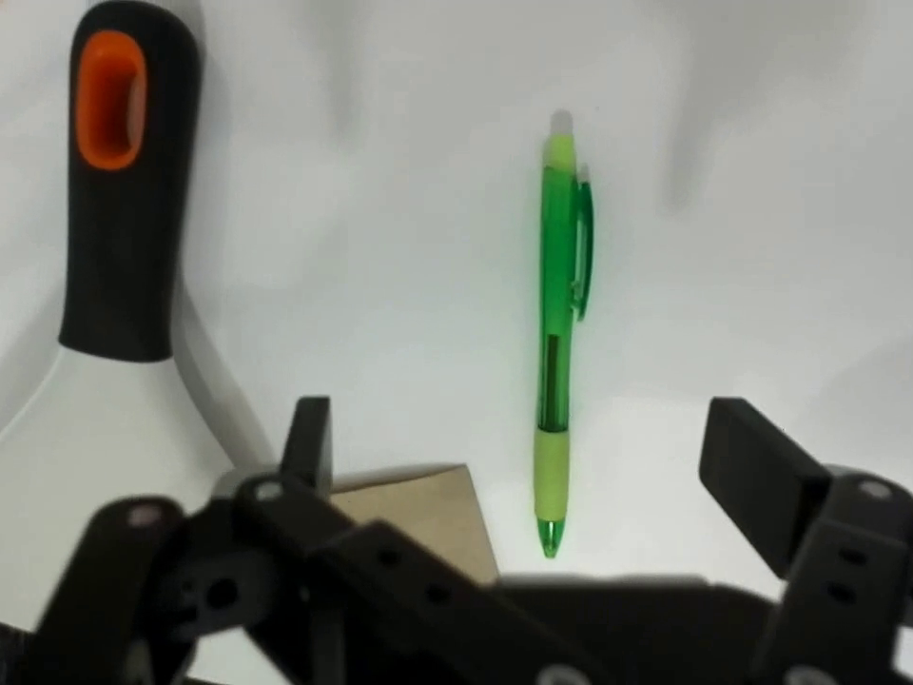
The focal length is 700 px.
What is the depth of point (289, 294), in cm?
23.7
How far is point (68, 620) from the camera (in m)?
0.09
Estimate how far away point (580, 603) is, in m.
0.09
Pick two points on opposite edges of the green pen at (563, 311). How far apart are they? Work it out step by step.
Physical size ≈ 14.8 cm
Endpoints: (556, 555), (569, 114)
Apparent size = √((569 - 556)² + (555 - 114)²) = 441 px
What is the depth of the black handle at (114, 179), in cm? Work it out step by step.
Physical size ≈ 3.7 cm
Endpoints: (68, 178), (189, 183)
Apparent size = √((189 - 68)² + (183 - 178)²) = 121 px
Distance = focal length · physical size / apparent size = 700 · 3.7 / 121 = 21.4 cm
